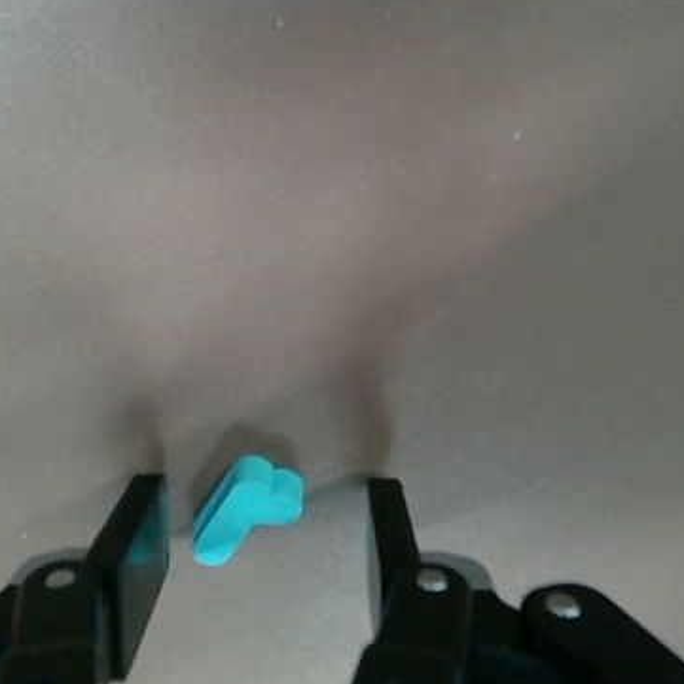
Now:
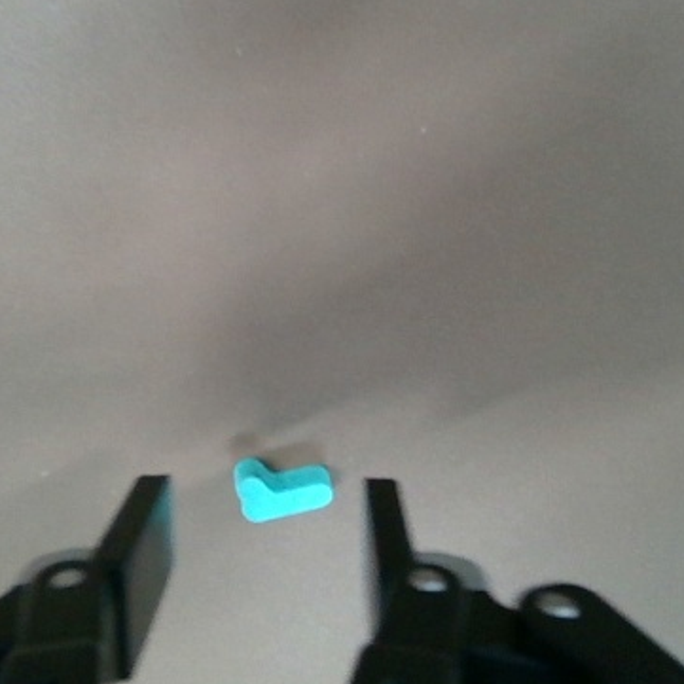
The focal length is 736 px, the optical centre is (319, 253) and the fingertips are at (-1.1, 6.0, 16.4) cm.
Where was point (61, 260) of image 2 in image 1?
[45, 281]
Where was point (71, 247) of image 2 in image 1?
[57, 265]
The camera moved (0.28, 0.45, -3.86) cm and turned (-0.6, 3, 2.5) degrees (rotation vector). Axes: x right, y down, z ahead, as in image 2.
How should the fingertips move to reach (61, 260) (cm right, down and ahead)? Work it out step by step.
Match in image 1: (45, 281)
Lens distortion: small
Without the rotation = (45, 281) rotated by (0.6, -3, -2.5) degrees = (2, 287)
Disparity in x = 2 - 61 = -59 px
Pixels from centre = 2 - 319 = -317 px
Depth = (focal length * move right - pixels from centre * move ahead) / disparity = (736 * 0.28 - (-317) * (-3.86)) / (-59) = (206.08 - 1223.62) / (-59) = -1017.54 / (-59) = 17.2 cm
Right of the camera = (x - centre x) * depth / focal length = (61 - 319) * 17.2 / 736 = -6.0 cm
Down from the camera = (y - centre y) * depth / focal length = (260 - 253) * 17.2 / 736 = 0.2 cm
From the fingertips = (right, down, depth) - fingertips = (-6.0, 0.2, 17.2) - (-1.1, 6.0, 16.4) = (-4.9, -5.8, 0.8) cm
Would the fingertips close on that exact spot? no
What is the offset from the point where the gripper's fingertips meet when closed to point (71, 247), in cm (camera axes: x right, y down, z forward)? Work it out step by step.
Match in image 1: (57, 265)
Lens distortion: small
Without the rotation = (57, 265) rotated by (0.6, -3, -2.5) degrees = (13, 270)
Disparity in x = 13 - 71 = -58 px
Pixels from centre = 13 - 319 = -306 px
Depth = (focal length * move right - pixels from centre * move ahead) / disparity = (736 * 0.28 - (-306) * (-3.86)) / (-58) = (206.08 - 1181.16) / (-58) = -975.08 / (-58) = 16.8 cm
Right of the camera = (x - centre x) * depth / focal length = (71 - 319) * 16.8 / 736 = -5.7 cm
Down from the camera = (y - centre y) * depth / focal length = (247 - 253) * 16.8 / 736 = -0.1 cm
From the fingertips = (right, down, depth) - fingertips = (-5.7, -0.1, 16.8) - (-1.1, 6.0, 16.4) = (-4.6, -6.1, 0.4) cm
Would the fingertips close on that exact spot? no
